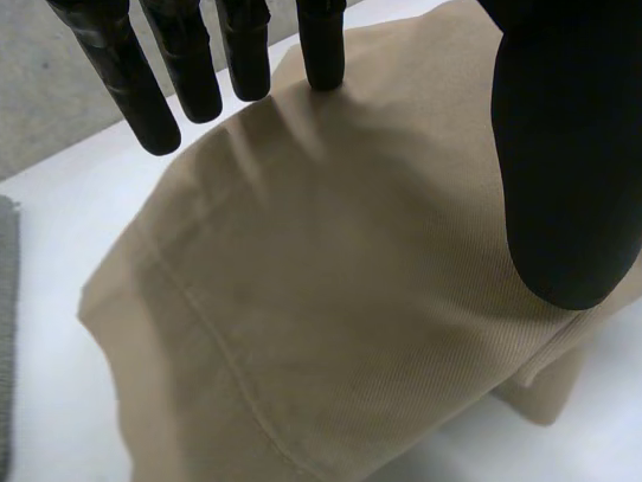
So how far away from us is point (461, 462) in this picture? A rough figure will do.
6 inches.

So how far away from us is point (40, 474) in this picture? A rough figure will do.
7 inches.

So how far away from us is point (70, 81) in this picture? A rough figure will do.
24 inches.

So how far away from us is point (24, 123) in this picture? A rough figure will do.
24 inches.

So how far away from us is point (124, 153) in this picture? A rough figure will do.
20 inches.

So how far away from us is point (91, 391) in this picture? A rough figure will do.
9 inches.

